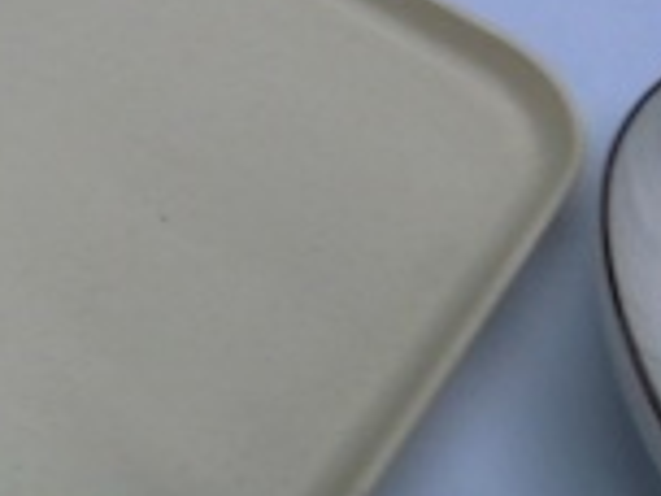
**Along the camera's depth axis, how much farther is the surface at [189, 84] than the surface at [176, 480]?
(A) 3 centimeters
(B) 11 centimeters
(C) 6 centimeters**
(C) 6 centimeters

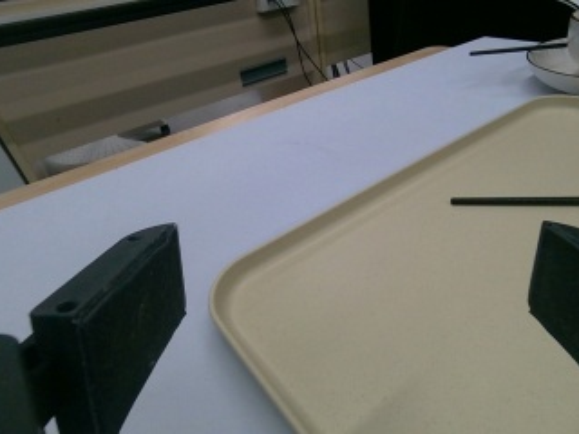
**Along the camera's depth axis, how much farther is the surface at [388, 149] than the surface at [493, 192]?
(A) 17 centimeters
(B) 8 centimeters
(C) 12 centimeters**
(B) 8 centimeters

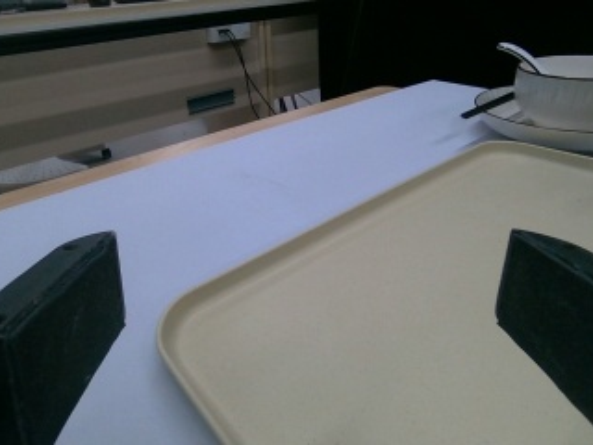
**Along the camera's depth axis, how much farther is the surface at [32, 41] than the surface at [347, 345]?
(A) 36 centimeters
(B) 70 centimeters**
(B) 70 centimeters

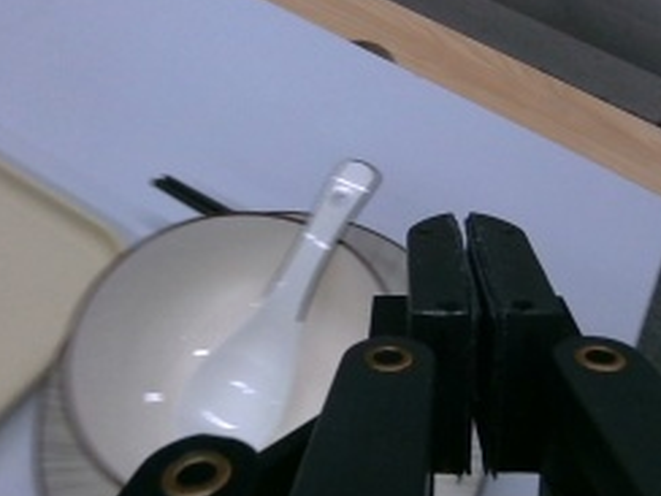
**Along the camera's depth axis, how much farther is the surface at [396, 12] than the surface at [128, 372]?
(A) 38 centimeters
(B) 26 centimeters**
(B) 26 centimeters

